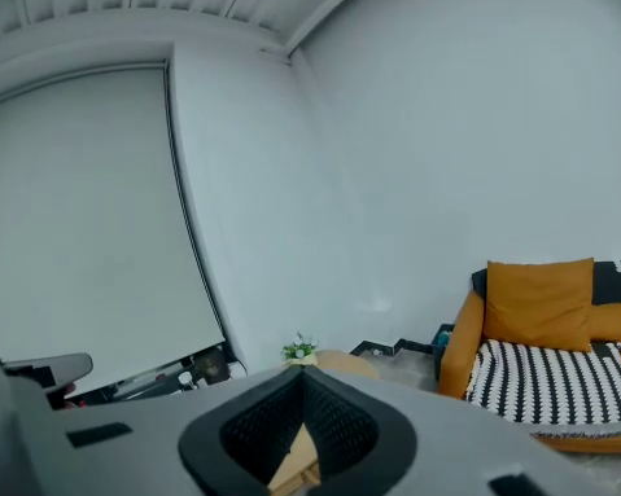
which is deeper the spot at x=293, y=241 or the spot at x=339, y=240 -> The spot at x=339, y=240.
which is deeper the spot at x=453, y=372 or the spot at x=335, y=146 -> The spot at x=335, y=146.
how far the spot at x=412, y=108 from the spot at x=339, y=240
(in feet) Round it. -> About 3 feet.
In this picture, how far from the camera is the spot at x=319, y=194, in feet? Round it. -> About 5 feet.
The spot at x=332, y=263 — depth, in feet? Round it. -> About 5 feet.
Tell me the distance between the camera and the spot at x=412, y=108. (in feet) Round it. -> About 3 feet.
